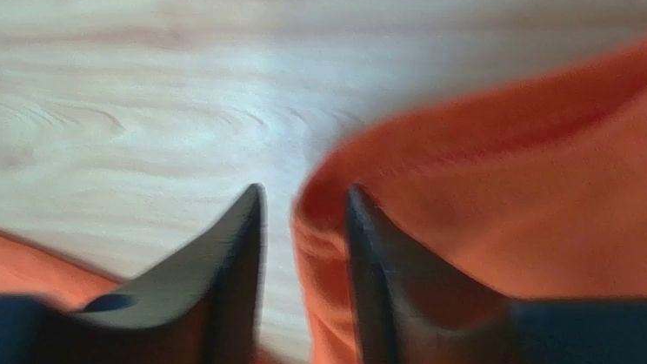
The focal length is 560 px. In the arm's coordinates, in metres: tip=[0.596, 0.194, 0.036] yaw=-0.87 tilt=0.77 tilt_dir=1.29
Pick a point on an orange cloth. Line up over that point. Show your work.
Orange cloth: pixel (317, 240)
Spot straight below the gripper: (322, 175)
Offset right in the picture ≈ 0.000 m
Offset up in the picture ≈ -0.018 m
Picture right, in the arm's axes = (cos(yaw), sin(yaw)) = (cos(-0.87), sin(-0.87)) = (0.645, -0.764)
Picture up, in the arm's axes = (-sin(yaw), cos(yaw)) = (0.764, 0.645)
Move = offset right * picture right + offset up * picture up = 0.000 * (0.645, -0.764) + (-0.018) * (0.764, 0.645) = (-0.014, -0.012) m
New position = tip + move = (0.596, 0.194) + (-0.014, -0.012) = (0.582, 0.182) m
Distance to move = sqrt((-0.014)^2 + (-0.012)^2) = 0.018 m
Already lined up (within 0.02 m)? 0.018 < 0.02, so yes
